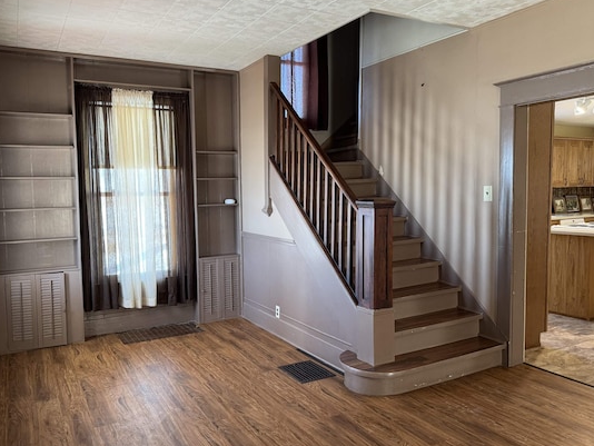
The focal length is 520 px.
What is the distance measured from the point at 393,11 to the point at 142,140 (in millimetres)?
2714

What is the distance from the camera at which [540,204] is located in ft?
14.2

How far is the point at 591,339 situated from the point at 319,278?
256 cm

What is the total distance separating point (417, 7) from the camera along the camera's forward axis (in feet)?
11.6

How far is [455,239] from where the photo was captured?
432 cm

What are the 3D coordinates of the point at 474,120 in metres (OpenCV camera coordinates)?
(1.38, -0.80, 4.05)

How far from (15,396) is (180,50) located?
3058 mm

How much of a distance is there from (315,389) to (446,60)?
2807 millimetres

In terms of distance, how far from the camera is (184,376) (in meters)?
3.97

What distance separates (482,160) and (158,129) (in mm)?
3068

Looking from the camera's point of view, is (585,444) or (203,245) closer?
(585,444)

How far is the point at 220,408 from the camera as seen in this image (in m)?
3.38

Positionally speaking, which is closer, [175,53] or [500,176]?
[500,176]

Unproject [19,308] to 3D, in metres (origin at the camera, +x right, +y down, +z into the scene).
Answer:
(-2.43, 0.75, 4.61)

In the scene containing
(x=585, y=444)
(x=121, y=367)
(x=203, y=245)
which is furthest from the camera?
(x=203, y=245)

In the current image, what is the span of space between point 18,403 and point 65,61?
3.01m

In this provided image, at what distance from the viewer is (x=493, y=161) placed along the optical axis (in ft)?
12.9

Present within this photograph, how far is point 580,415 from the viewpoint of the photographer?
3.14m

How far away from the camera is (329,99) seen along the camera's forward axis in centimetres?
605

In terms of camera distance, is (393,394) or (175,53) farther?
(175,53)

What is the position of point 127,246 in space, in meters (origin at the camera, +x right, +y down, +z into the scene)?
(-1.65, 0.23, 5.10)

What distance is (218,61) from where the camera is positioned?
5106mm

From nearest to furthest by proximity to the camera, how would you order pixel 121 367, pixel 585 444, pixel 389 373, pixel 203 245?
pixel 585 444, pixel 389 373, pixel 121 367, pixel 203 245
